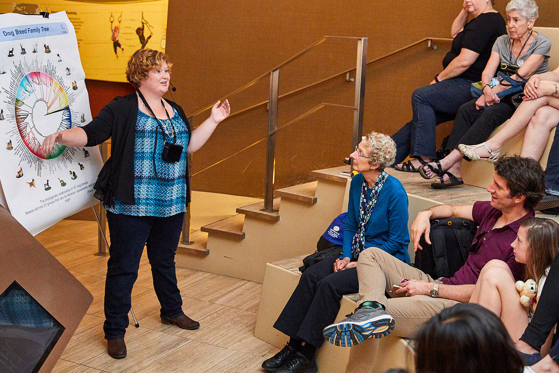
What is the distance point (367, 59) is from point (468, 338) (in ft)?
15.6

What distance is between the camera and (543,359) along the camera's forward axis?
2.16m

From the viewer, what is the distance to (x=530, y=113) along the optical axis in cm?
386

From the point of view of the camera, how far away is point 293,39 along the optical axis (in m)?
6.14

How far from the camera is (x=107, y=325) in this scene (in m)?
3.46

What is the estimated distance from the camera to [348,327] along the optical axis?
2.60 m

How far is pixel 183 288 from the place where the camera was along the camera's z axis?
15.0 feet

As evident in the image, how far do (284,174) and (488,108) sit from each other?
5.19ft

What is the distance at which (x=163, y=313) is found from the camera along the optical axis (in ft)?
12.8

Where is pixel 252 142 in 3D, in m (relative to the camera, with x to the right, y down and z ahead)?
(-0.26, -0.42, 6.03)

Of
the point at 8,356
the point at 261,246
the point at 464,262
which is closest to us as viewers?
the point at 8,356

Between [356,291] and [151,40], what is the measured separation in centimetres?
479

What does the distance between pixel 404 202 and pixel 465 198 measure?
2.69ft

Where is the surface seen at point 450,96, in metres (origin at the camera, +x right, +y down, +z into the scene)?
(1.21, -0.64, 4.39)

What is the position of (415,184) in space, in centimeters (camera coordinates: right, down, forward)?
(90, -2, 413)

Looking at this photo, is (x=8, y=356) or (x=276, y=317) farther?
(x=276, y=317)

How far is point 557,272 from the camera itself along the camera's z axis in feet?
7.51

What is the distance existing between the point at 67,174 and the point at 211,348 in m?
1.25

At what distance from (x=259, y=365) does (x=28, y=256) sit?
1.47 meters

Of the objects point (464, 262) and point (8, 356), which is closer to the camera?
point (8, 356)

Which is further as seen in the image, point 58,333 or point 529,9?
point 529,9

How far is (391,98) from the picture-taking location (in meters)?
5.62

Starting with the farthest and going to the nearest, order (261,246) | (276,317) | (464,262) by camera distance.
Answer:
(261,246) > (276,317) > (464,262)
